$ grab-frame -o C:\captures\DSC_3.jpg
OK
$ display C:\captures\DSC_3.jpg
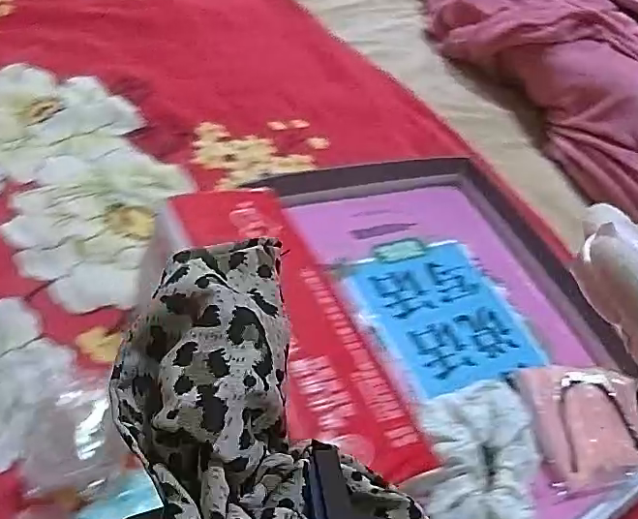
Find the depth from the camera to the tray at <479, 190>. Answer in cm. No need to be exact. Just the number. 50
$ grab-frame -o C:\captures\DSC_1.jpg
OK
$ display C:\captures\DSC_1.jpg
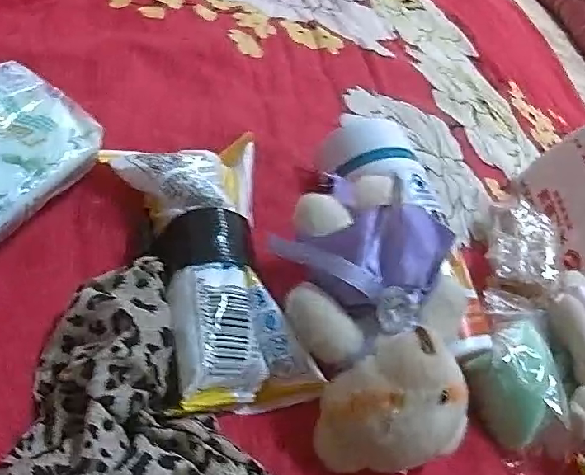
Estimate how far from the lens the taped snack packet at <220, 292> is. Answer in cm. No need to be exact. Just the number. 15
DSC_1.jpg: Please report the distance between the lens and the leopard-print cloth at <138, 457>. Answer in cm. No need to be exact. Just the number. 11
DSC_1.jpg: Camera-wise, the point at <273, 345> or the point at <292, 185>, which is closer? point at <273, 345>
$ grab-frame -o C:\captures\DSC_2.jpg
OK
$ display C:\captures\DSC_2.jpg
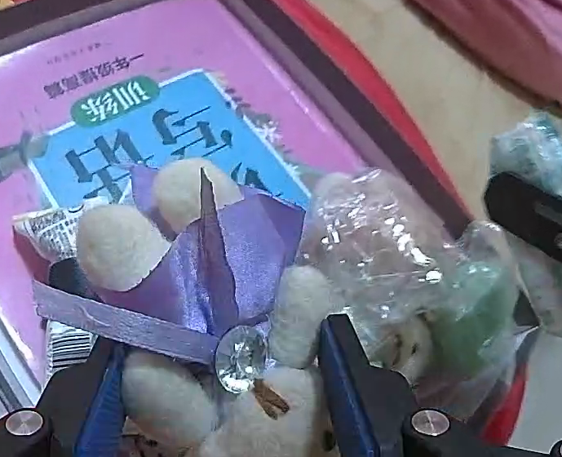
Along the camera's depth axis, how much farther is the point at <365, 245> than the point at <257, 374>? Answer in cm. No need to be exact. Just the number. 2
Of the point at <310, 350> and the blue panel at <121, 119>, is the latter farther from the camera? Yep
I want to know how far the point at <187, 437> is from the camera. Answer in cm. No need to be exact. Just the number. 10
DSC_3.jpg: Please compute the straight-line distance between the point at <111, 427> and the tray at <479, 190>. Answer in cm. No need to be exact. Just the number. 37
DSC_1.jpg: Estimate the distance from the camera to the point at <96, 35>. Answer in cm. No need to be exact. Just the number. 23
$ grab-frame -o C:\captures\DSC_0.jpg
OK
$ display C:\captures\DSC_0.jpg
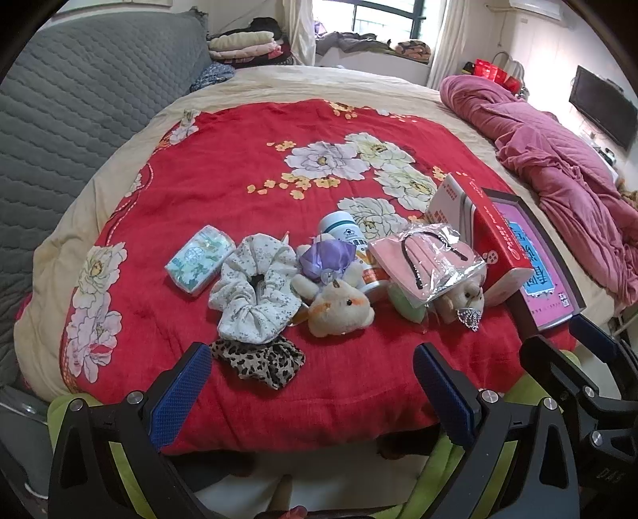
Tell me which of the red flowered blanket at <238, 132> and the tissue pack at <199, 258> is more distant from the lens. red flowered blanket
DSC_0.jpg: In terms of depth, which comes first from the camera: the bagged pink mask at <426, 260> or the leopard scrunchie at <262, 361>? leopard scrunchie
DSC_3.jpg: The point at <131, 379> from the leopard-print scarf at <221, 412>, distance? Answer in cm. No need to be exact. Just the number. 2
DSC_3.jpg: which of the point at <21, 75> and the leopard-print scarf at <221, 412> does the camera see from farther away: point at <21, 75>
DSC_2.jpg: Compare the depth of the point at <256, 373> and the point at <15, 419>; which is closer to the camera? point at <15, 419>
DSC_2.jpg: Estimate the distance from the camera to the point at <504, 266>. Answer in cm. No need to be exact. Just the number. 16
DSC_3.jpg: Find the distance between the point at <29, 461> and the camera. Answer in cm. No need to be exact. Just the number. 24
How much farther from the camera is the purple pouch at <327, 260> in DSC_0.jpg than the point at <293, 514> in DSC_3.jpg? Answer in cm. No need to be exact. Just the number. 14
